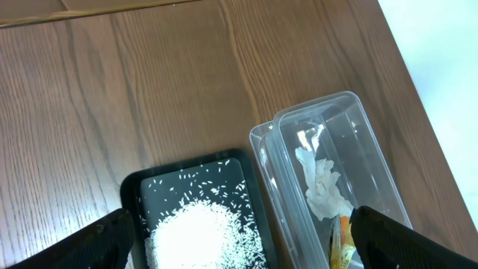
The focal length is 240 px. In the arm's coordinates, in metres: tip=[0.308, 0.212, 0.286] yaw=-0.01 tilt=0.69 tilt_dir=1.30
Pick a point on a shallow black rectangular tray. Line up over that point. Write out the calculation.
Shallow black rectangular tray: pixel (131, 190)
Where the gripper would land: (199, 195)
Gap right in the image ≈ -0.101 m
Gap up in the image ≈ 0.006 m
Image right, in the arm's axes = (cos(yaw), sin(yaw)) = (cos(-0.01), sin(-0.01)) = (1.000, -0.010)
Image up, in the arm's axes = (-sin(yaw), cos(yaw)) = (0.010, 1.000)
Move = gap right × image right + gap up × image up = -0.101 × (1.000, -0.010) + 0.006 × (0.010, 1.000) = (-0.101, 0.007) m
New position = tip + move = (0.308, 0.212) + (-0.101, 0.007) = (0.207, 0.219) m
Distance to move = √((-0.101)² + 0.007²) = 0.101 m
Already lined up (within 0.02 m)? 0.101 ≥ 0.02, so no
